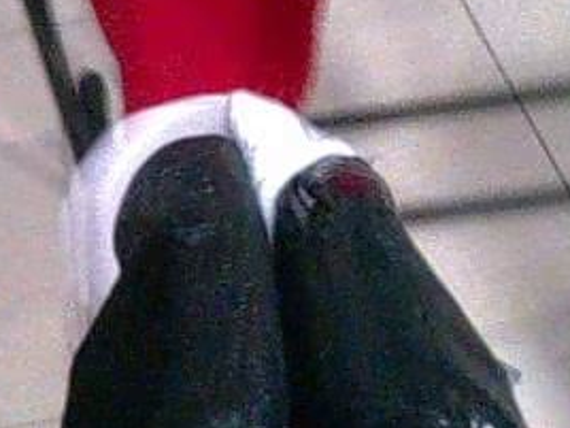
Question: Which would the camera see as farther away: the point at (339, 343) or the point at (494, 50)?
Answer: The point at (494, 50).

Question: What's the camera's distance to the point at (522, 256)?
Answer: Roughly 91.8cm.

Question: Nearer to camera: the point at (226, 384), or the point at (547, 363)?
Answer: The point at (226, 384).

Question: What's the range from the camera to the point at (232, 214)?
Answer: Roughly 7.5cm.

Question: what depth is the point at (228, 116) at
Answer: Roughly 9.9cm.

